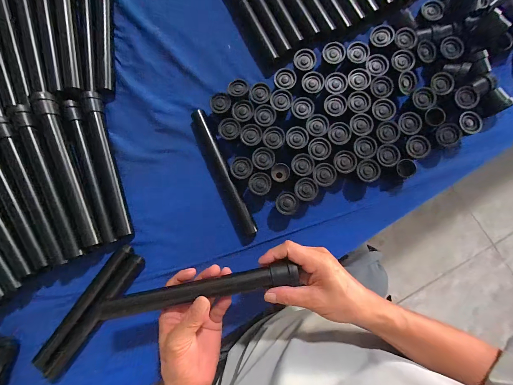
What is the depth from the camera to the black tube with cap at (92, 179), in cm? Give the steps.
Edges: (68, 99), (107, 242)
Actual span across the line of sight ≈ 24.5 cm
Span in the image = √((107 - 68)² + (242 - 99)²) = 148 px
Focal length ≈ 230 px
Distance = focal length · actual span / span in the image = 230 · 24.5 / 148 = 38.1 cm
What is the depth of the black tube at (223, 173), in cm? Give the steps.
Edges: (193, 111), (251, 237)
Actual span across the line of sight ≈ 23.0 cm
Span in the image = √((251 - 193)² + (237 - 111)²) = 139 px
Distance = focal length · actual span / span in the image = 230 · 23.0 / 139 = 38.1 cm
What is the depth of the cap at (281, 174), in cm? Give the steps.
Edges: (270, 173), (290, 173)
Actual span across the line of sight ≈ 3.2 cm
Span in the image = 290 - 270 = 20 px
Distance = focal length · actual span / span in the image = 230 · 3.2 / 20 = 36.8 cm
